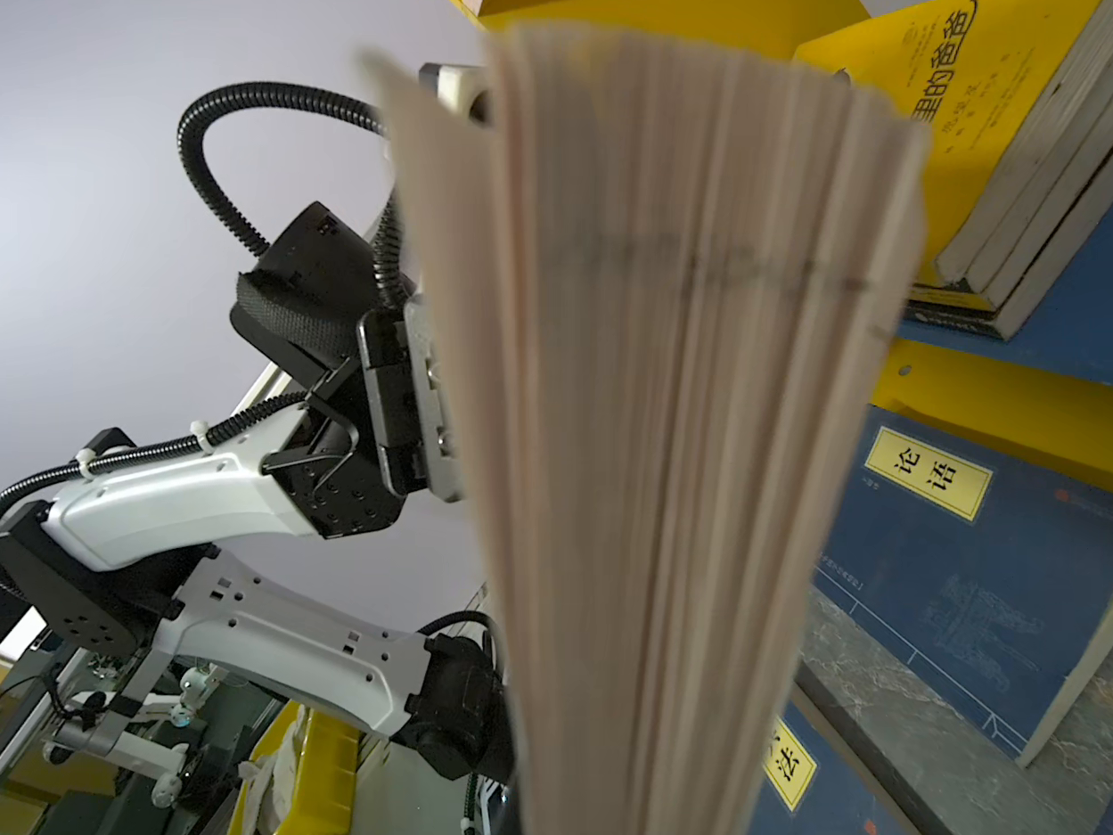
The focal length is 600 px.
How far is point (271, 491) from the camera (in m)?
0.304
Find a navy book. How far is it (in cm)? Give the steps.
Position in the image: (996, 568)
Opposite edges: (900, 659), (1034, 465)
Size in pixels = √((1034 − 900)² + (659 − 465)²) = 236 px
Physical size ≈ 12.8 cm
Distance from the camera = focal length × physical size / size in pixels = 600 × 12.8 / 236 = 32.5 cm
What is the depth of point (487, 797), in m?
0.572
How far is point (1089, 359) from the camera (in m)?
0.224
